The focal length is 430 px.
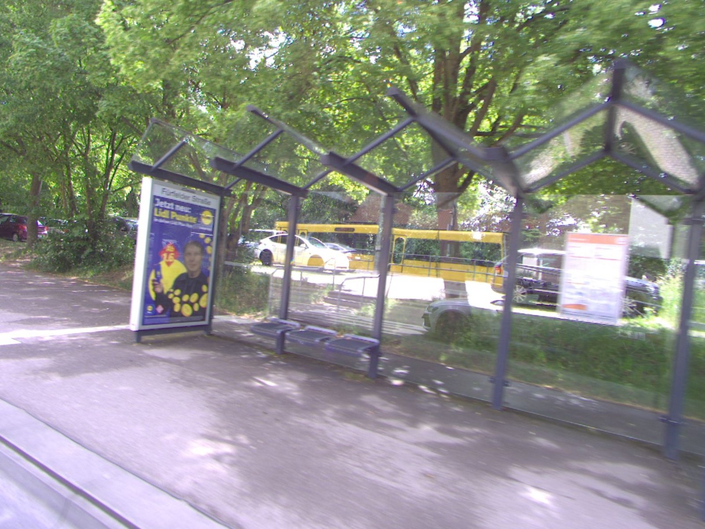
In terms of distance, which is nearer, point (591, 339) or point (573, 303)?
point (573, 303)

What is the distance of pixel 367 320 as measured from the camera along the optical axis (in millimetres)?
9456

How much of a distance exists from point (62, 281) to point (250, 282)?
565 cm

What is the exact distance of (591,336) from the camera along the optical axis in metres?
8.14

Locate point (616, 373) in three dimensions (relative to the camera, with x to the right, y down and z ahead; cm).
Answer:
(415, 165, 702)

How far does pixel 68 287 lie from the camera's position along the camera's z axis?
11279 mm

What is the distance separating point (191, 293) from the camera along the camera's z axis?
647 centimetres

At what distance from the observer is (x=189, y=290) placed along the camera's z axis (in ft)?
21.2

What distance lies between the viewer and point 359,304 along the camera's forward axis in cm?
1111

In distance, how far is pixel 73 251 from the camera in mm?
13921

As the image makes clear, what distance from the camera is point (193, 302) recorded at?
21.4 ft

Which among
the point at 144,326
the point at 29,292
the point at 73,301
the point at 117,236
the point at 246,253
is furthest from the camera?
the point at 117,236

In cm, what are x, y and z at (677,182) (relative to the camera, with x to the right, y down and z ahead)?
(289, -70, 403)

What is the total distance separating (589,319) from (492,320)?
15.2 ft

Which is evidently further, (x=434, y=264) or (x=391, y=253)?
(x=434, y=264)

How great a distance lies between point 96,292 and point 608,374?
1126cm

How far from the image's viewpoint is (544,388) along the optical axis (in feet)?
20.4

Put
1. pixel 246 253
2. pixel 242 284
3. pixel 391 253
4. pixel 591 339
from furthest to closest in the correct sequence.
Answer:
pixel 246 253 → pixel 242 284 → pixel 591 339 → pixel 391 253

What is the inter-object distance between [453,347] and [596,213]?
4.17 meters

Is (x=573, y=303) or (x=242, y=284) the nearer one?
(x=573, y=303)

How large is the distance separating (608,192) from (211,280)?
6104mm

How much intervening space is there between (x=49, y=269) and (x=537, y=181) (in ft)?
50.3

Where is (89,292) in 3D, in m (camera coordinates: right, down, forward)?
(-6.56, 0.68, 10.50)
